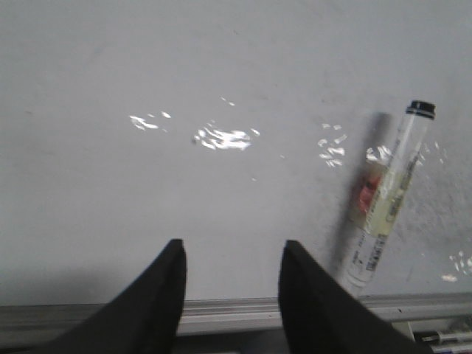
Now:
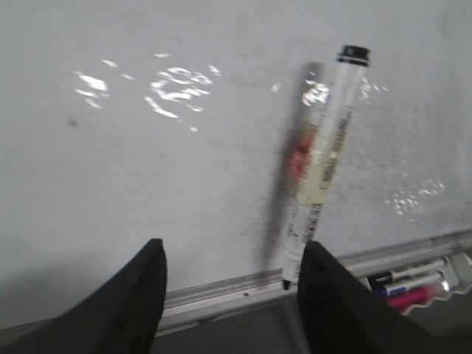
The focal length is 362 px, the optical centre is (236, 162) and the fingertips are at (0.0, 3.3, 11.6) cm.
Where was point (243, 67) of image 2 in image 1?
[324, 111]
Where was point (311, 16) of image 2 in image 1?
[384, 75]
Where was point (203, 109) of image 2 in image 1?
[289, 142]
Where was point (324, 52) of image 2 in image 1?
[392, 105]
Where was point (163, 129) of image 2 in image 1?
[257, 154]
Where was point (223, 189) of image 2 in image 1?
[297, 212]
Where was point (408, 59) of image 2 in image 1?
[466, 117]
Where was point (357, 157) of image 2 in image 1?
[417, 201]
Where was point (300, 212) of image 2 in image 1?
[366, 241]
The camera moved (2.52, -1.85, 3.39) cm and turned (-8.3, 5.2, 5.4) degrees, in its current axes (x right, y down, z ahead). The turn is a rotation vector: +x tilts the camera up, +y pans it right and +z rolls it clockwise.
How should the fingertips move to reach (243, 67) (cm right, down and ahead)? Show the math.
In image 1: (324, 111)
Lens distortion: small
Without the rotation = (324, 111) rotated by (8.3, -5.2, -5.4) degrees = (284, 51)
Shift in x = 284 - 243 = 41 px
Pixels from centre = 284 - 236 = 48 px
Depth = (focal length · move right - pixels from centre · move ahead) / shift = (362 · 2.52 - 48 · 3.39) / 41 = (912.24 - 162.72) / 41 = 749.52 / 41 = 18.3 cm
Right of the camera = (x - centre x) · depth / focal length = (243 - 236) · 18.3 / 362 = 0.4 cm
Down from the camera = (y - centre y) · depth / focal length = (67 - 162) · 18.3 / 362 = -4.8 cm
Offset = (right, down, depth) - fingertips = (0.4, -4.8, 18.3) - (0.0, 3.3, 11.6) = (0.4, -8.1, 6.7) cm
Would closing now pinch that exact spot? no
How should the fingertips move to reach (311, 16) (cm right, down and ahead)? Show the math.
In image 1: (384, 75)
Lens distortion: small
Without the rotation = (384, 75) rotated by (8.3, -5.2, -5.4) degrees = (342, 8)
Shift in x = 342 - 311 = 31 px
Pixels from centre = 342 - 236 = 106 px
Depth = (focal length · move right - pixels from centre · move ahead) / shift = (362 · 2.52 - 106 · 3.39) / 31 = (912.24 - 359.34) / 31 = 552.9 / 31 = 17.8 cm
Right of the camera = (x - centre x) · depth / focal length = (311 - 236) · 17.8 / 362 = 3.7 cm
Down from the camera = (y - centre y) · depth / focal length = (16 - 162) · 17.8 / 362 = -7.2 cm
Offset = (right, down, depth) - fingertips = (3.7, -7.2, 17.8) - (0.0, 3.3, 11.6) = (3.7, -10.5, 6.2) cm
Would closing now pinch that exact spot? no
